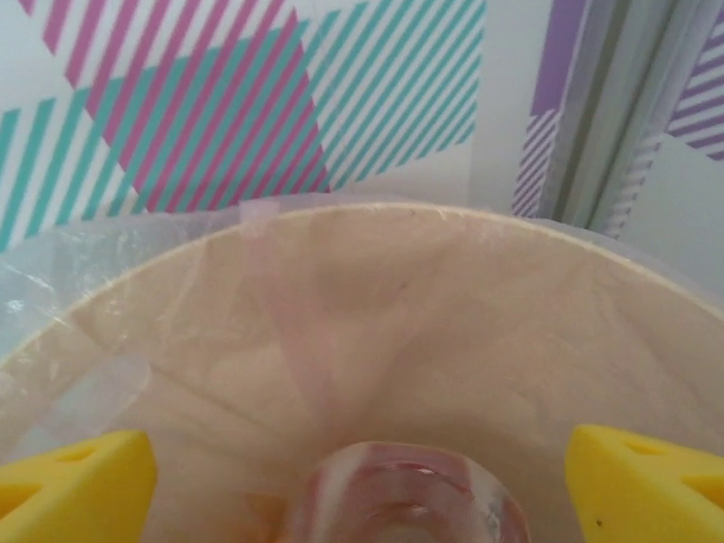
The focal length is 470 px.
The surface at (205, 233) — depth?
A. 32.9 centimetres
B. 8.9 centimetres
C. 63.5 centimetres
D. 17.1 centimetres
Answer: D
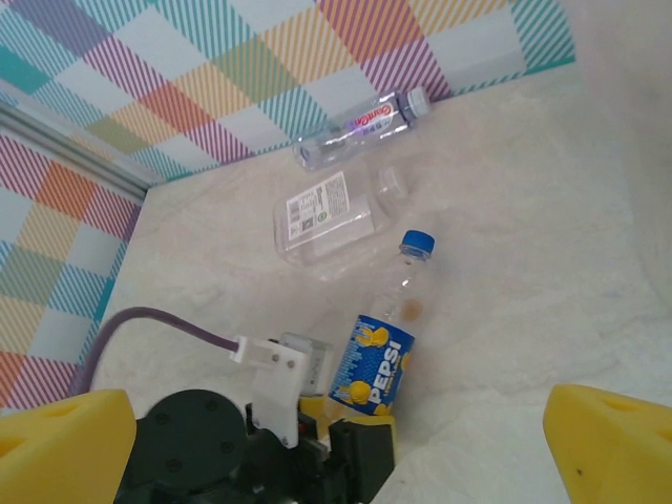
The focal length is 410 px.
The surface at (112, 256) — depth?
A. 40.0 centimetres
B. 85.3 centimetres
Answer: B
